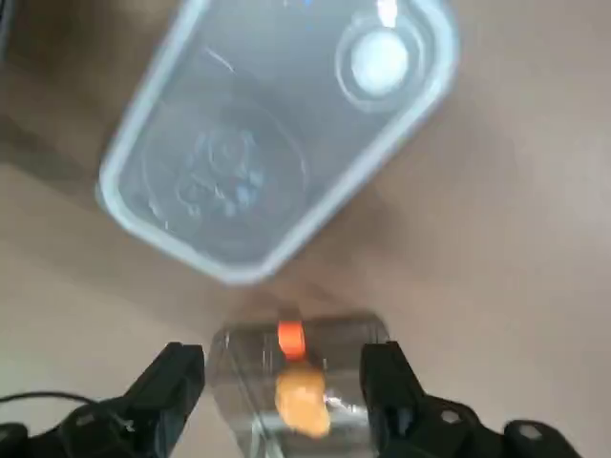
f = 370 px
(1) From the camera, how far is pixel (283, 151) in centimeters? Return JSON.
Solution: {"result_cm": 19.4}
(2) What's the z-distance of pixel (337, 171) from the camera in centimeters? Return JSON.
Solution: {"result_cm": 19.9}
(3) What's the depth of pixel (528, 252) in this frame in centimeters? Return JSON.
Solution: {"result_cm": 22.8}
